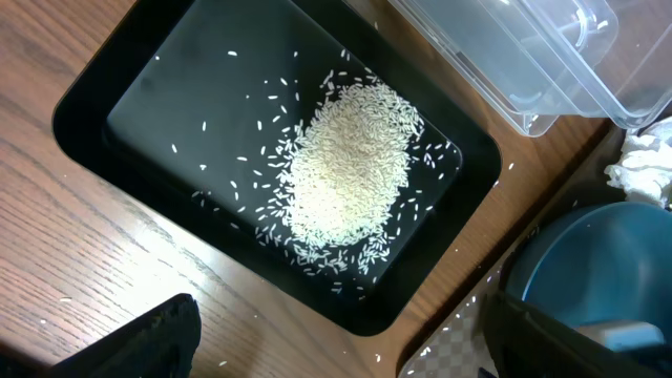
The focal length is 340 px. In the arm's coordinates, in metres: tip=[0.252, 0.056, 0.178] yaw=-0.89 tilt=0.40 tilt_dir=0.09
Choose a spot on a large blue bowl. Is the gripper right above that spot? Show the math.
Large blue bowl: pixel (591, 273)
Going straight down, the gripper lands at: (284, 204)
Error right in the picture ≈ 0.310 m
Error up in the picture ≈ -0.080 m
Picture right, in the arm's axes = (cos(yaw), sin(yaw)) = (cos(-0.89), sin(-0.89)) = (0.629, -0.777)
Picture up, in the arm's axes = (-sin(yaw), cos(yaw)) = (0.777, 0.629)
Move = error right × picture right + error up × picture up = 0.310 × (0.629, -0.777) + (-0.080) × (0.777, 0.629) = (0.133, -0.291) m
Target = tip + move = (0.252, 0.056) + (0.133, -0.291) = (0.385, -0.235) m
Length of the move = √(0.133² + (-0.291)²) = 0.320 m
Lined up (within 0.02 m)? 0.320 ≥ 0.02, so no
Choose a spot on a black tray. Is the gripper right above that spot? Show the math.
Black tray: pixel (141, 99)
Going straight down, the gripper lands at: (284, 204)
Error right in the picture ≈ -0.101 m
Error up in the picture ≈ 0.079 m
Picture right, in the arm's axes = (cos(yaw), sin(yaw)) = (cos(-0.89), sin(-0.89)) = (0.629, -0.777)
Picture up, in the arm's axes = (-sin(yaw), cos(yaw)) = (0.777, 0.629)
Move = error right × picture right + error up × picture up = -0.101 × (0.629, -0.777) + 0.079 × (0.777, 0.629) = (-0.002, 0.128) m
Target = tip + move = (0.252, 0.056) + (-0.002, 0.128) = (0.250, 0.184) m
Length of the move = √((-0.002)² + 0.128²) = 0.128 m
Lined up (within 0.02 m)? 0.128 ≥ 0.02, so no
